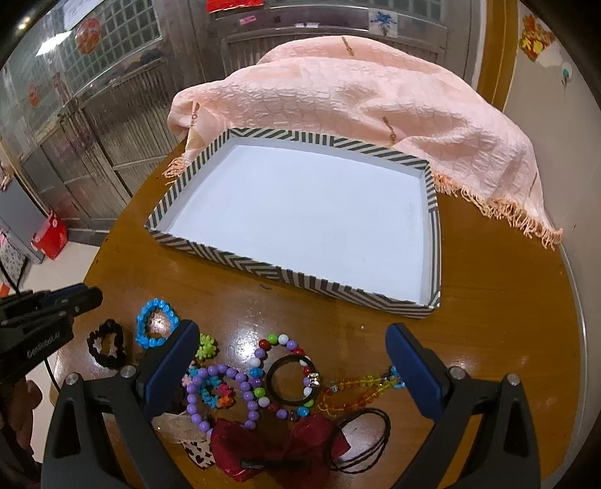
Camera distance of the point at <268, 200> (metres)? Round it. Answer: 0.29 m
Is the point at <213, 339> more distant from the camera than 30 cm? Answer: nope
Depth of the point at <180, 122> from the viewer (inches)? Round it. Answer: 14 in
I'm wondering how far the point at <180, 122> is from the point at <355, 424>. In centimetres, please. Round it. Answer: 52 cm
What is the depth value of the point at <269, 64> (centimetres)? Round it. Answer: 37 cm
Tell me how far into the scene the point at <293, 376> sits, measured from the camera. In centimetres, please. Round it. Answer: 18 cm
